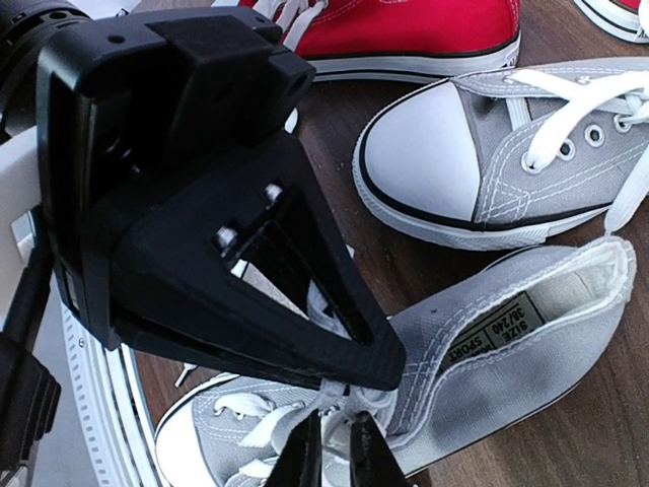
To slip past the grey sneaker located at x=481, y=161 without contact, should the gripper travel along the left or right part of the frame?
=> left
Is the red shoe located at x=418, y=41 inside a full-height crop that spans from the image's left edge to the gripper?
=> no
